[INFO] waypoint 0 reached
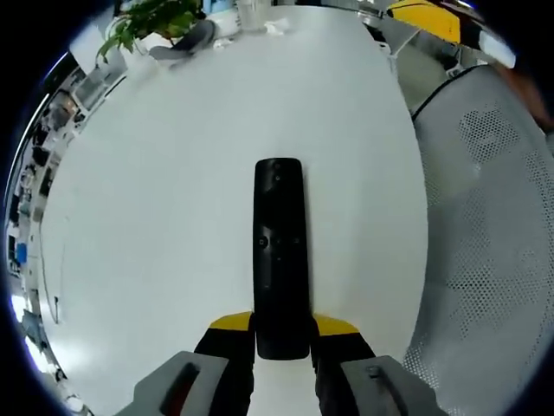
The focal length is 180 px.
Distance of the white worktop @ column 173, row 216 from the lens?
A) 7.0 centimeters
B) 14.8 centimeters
B
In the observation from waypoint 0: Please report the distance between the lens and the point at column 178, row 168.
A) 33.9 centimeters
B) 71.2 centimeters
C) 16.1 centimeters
C
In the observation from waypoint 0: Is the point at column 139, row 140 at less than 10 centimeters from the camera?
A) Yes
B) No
B
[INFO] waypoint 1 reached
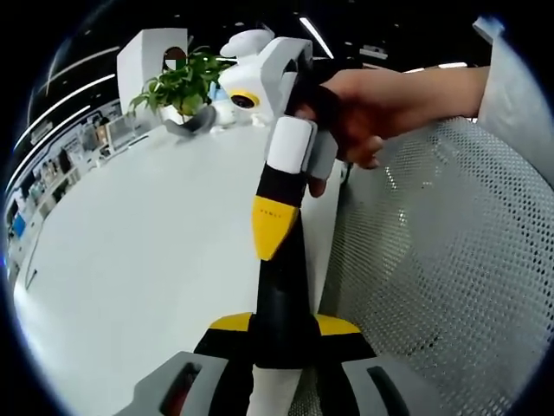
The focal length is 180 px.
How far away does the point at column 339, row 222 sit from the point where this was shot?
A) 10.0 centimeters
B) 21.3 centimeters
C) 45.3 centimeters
B
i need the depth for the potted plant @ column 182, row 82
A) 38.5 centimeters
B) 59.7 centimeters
A
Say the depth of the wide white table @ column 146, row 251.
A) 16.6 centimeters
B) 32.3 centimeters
A
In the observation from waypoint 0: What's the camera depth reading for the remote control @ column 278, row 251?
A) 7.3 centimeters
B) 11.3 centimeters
B
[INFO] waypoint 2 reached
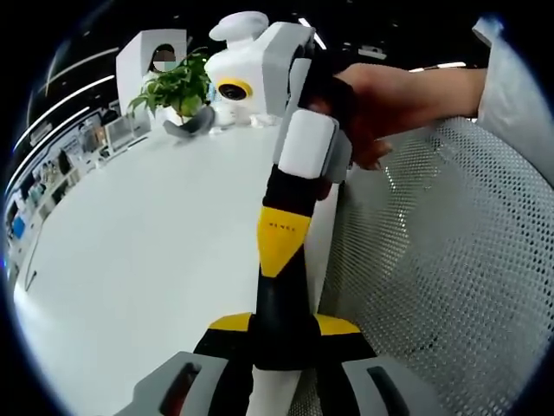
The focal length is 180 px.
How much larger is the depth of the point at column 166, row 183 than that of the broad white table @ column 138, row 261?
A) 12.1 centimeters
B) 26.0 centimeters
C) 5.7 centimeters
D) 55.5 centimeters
A
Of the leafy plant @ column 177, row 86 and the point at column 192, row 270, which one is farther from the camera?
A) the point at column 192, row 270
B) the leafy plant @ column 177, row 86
B
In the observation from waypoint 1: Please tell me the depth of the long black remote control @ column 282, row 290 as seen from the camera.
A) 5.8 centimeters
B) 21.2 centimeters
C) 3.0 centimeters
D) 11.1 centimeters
D
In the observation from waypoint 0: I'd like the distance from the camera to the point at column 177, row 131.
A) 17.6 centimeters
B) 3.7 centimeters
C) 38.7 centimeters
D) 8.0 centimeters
A
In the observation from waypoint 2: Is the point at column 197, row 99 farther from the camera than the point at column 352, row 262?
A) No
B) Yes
B
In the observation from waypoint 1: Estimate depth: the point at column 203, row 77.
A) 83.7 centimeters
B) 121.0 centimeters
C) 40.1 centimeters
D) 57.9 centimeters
C
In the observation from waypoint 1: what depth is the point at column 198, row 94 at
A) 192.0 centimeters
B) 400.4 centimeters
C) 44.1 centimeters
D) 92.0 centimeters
C
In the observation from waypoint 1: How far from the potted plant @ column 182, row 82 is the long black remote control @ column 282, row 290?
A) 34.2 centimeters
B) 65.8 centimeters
B
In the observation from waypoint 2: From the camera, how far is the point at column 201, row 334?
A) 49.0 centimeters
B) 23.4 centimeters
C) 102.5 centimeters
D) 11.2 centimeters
D
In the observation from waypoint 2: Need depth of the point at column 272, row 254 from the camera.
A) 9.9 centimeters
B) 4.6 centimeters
A
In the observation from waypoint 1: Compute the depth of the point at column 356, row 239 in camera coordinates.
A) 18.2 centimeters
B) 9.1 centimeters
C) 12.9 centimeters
A
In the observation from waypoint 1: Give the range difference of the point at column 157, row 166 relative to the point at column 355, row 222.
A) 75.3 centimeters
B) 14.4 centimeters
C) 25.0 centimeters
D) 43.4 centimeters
B
